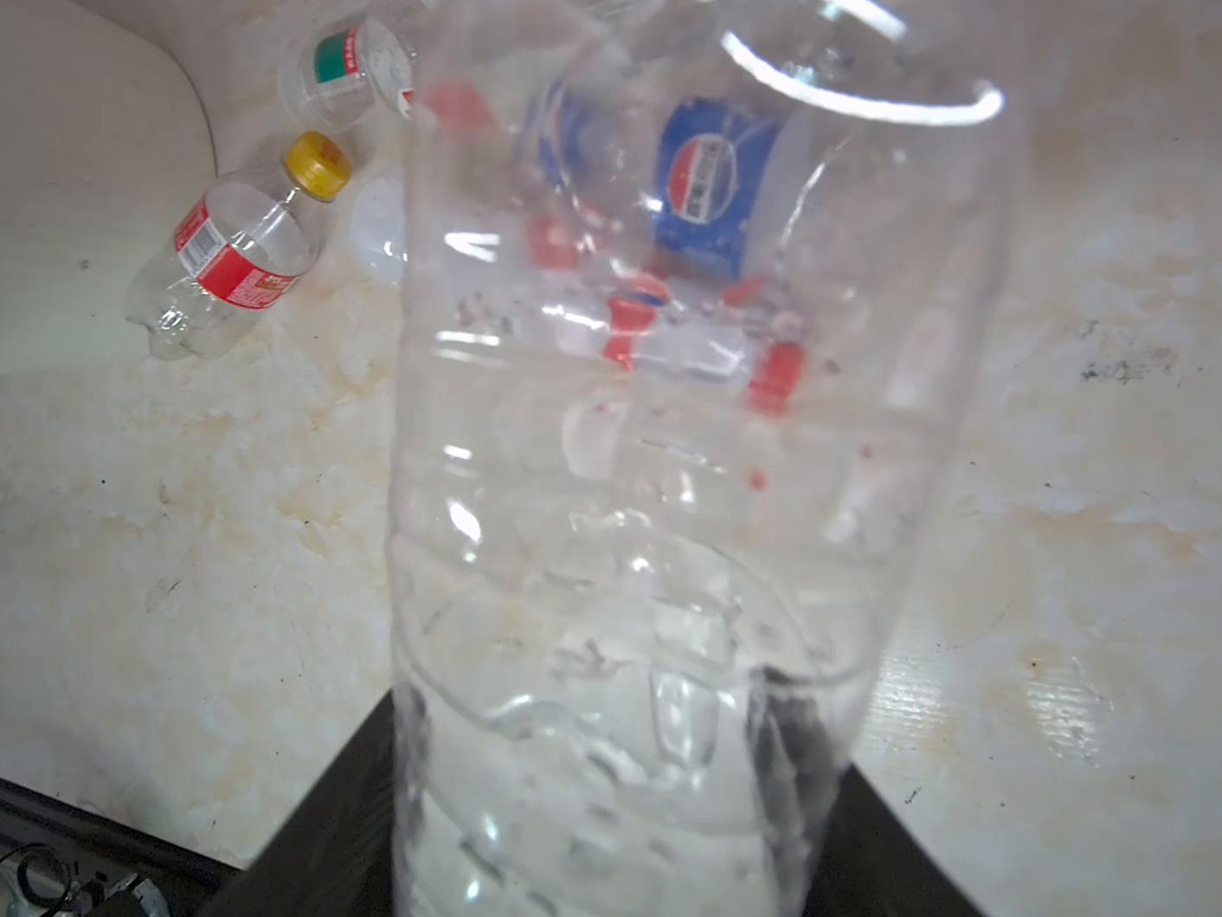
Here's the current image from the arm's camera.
Prompt: Length of the white red-labelled bottle at pixel column 242, row 247?
Response: about 15.6 centimeters

Prompt: The white red-labelled bottle at pixel column 242, row 247 — depth?
Response: about 30.9 centimeters

